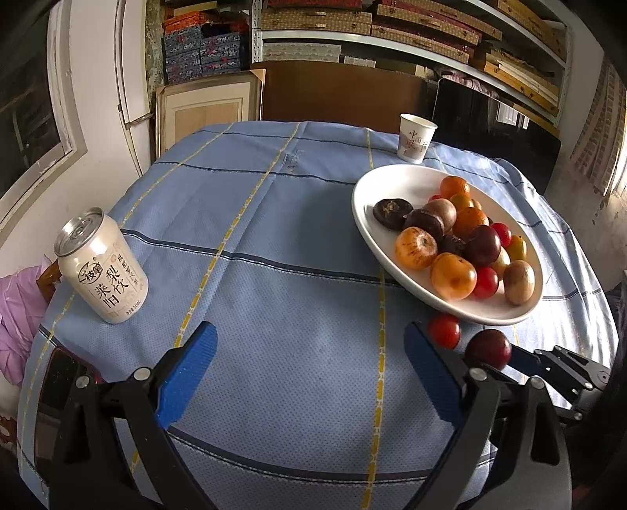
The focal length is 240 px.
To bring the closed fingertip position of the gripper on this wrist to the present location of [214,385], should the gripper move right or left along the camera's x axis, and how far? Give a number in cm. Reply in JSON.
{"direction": "left", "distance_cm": 6.7}

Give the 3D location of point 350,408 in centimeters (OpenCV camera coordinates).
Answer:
(2.8, 10.2, 14.0)

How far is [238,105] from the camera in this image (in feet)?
3.28

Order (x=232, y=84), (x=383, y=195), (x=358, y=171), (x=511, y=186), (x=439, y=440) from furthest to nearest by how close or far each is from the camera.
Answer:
(x=232, y=84)
(x=511, y=186)
(x=358, y=171)
(x=383, y=195)
(x=439, y=440)

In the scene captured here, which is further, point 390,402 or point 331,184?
point 331,184

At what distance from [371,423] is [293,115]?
4.216 feet

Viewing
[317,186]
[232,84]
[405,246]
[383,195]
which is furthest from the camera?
[232,84]

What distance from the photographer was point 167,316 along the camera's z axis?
0.580 ft

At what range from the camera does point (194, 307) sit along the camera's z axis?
18.6 cm

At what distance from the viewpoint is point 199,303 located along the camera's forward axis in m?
0.19

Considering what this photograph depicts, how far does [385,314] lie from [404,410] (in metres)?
0.08

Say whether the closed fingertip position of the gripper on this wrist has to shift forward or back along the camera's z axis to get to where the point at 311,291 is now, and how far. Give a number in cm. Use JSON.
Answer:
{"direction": "forward", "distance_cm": 7.4}

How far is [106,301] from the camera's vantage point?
13.9 cm

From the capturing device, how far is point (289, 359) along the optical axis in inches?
6.45

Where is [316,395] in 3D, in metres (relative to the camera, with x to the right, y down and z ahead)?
(0.004, 0.093, 0.146)

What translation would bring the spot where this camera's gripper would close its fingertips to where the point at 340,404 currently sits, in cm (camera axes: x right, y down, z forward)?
(2.1, 6.5, 1.2)

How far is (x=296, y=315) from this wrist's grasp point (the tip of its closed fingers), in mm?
60

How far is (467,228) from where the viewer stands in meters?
0.22

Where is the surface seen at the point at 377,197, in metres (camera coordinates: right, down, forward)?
(0.081, -0.073, 0.276)

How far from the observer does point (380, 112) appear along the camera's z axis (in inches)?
40.68

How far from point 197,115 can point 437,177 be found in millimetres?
1239

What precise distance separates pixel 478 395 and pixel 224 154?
0.44 metres

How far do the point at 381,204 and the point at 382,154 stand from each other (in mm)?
230

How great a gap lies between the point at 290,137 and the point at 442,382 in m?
0.48

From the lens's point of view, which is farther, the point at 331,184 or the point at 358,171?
the point at 358,171

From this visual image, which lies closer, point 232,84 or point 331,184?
point 331,184

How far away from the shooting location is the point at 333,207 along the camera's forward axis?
28.4cm
